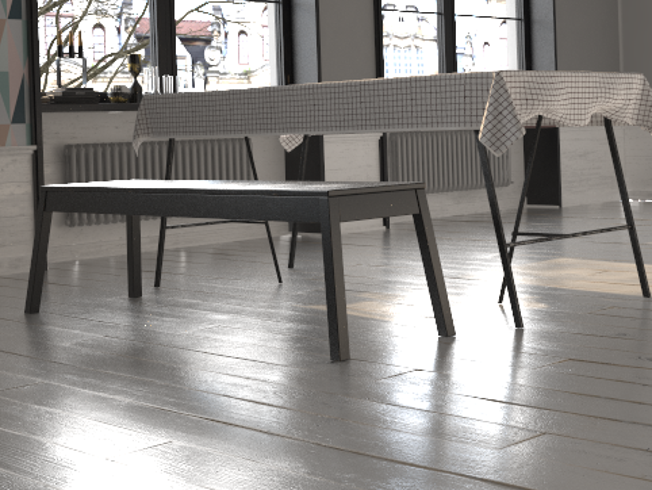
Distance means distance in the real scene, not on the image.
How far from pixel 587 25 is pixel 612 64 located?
0.42m

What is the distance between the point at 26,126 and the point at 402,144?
2740 mm

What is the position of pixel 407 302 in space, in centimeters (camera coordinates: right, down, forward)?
(29, 20, 428)

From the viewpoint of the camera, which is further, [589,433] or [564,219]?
[564,219]

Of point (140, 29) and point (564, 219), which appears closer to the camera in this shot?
point (564, 219)

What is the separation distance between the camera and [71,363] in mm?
3461

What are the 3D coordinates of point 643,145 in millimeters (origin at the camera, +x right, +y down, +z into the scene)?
(2455, -762, 9064)

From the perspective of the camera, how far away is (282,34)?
7.11 metres

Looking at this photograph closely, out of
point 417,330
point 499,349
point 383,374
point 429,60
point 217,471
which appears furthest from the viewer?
point 429,60

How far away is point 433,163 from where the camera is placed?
803cm

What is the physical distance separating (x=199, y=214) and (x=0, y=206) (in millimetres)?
2341

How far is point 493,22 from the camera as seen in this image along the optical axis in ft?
181

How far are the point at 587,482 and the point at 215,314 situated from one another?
2.32m

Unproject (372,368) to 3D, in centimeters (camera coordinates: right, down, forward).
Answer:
(12, 32, 315)

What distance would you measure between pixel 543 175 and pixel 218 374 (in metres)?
5.88

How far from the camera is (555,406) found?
2617 mm

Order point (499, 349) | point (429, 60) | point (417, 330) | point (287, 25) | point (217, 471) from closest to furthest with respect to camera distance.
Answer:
point (217, 471), point (499, 349), point (417, 330), point (287, 25), point (429, 60)

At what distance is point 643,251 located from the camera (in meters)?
5.56

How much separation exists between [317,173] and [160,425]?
4.48 m

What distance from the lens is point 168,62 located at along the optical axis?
6594 millimetres

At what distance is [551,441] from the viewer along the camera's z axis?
2337mm

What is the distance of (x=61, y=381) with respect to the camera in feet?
10.6

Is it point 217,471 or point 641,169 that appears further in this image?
point 641,169
